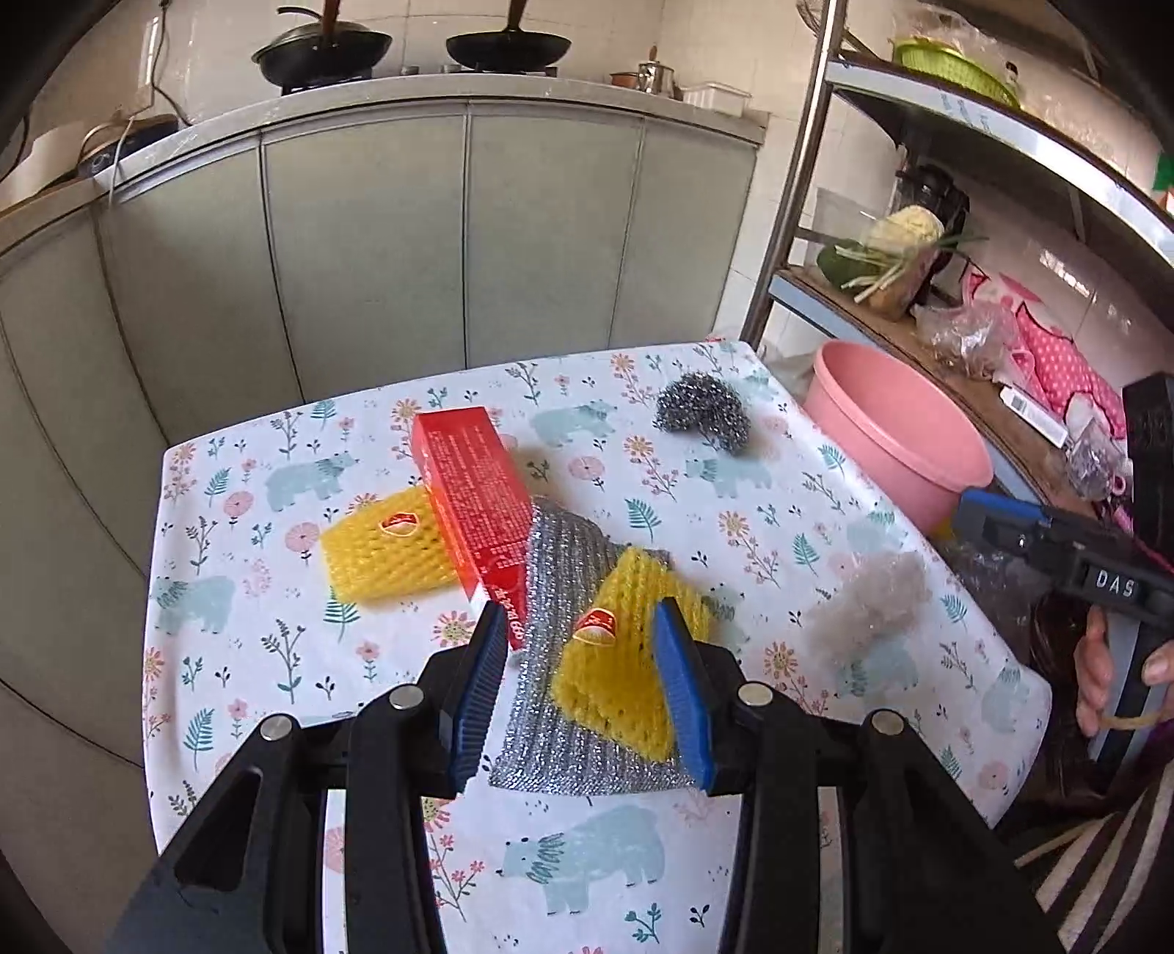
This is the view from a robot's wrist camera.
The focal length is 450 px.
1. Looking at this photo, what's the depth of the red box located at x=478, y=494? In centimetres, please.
Around 21 centimeters.
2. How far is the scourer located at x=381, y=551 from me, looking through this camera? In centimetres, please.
Around 20 centimeters.
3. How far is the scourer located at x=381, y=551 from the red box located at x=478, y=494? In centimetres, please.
Around 5 centimeters.
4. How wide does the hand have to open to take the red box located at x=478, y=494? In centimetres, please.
Around 4 centimeters.
